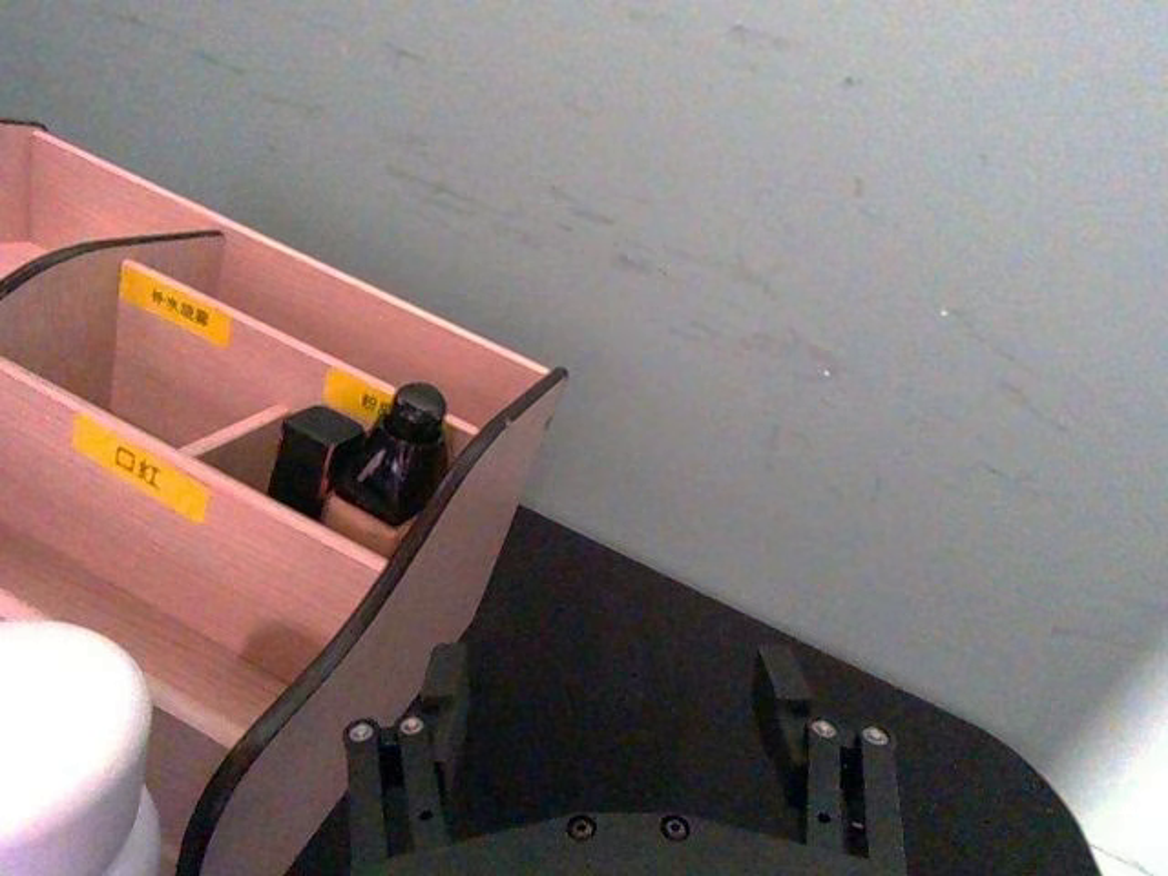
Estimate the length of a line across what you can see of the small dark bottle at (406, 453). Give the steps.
Physical size ≈ 4.1 cm
Opposite edges: (367, 512), (443, 400)
Size in the image = √((443 - 367)² + (512 - 400)²) = 135 px
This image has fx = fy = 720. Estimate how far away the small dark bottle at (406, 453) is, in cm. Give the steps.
Distance from the camera = focal length · physical size / size in the image = 720 · 4.1 / 135 = 21.9 cm
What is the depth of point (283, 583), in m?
0.214
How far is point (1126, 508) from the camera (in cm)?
37.0
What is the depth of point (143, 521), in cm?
22.4
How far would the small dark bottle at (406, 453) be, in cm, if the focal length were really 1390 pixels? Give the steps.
Distance from the camera = focal length · physical size / size in the image = 1390 · 4.1 / 135 = 42.2 cm
